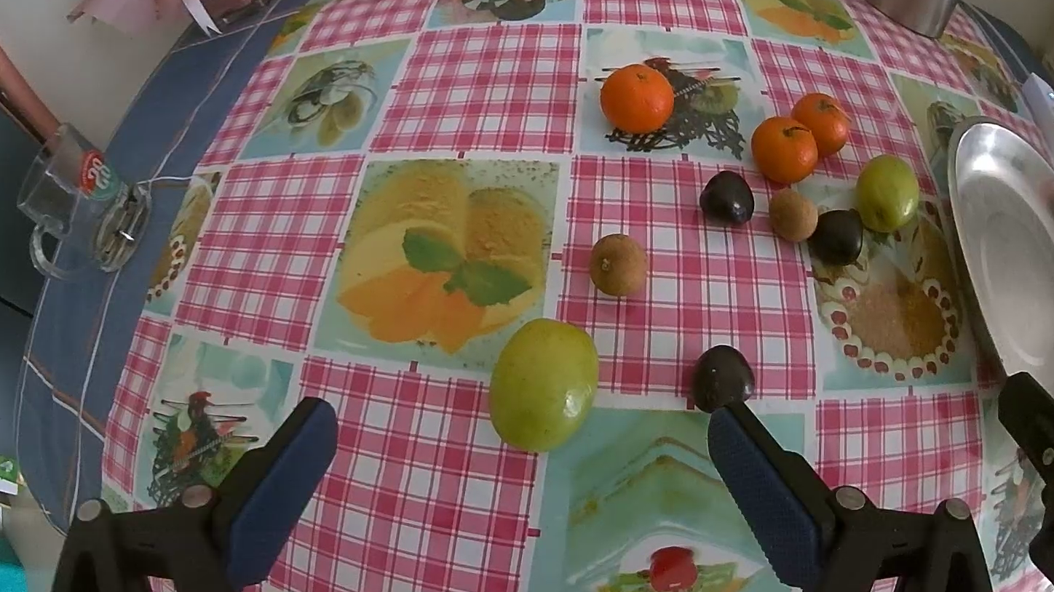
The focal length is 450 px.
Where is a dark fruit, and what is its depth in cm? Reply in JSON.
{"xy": [727, 199], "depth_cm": 19.0}
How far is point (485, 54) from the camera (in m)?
0.284
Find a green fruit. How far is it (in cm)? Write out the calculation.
Location: (545, 376)
Edges: (524, 450), (561, 322)
Size in pixels = sqrt((561 - 524)^2 + (450 - 322)^2) = 133 px
Physical size: about 5.0 cm
Distance from the camera = focal length * physical size / size in pixels = 450 * 5.0 / 133 = 16.9 cm
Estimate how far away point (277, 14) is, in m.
0.384
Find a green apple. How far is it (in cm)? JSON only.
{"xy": [884, 189], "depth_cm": 16.7}
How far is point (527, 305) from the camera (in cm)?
20.4
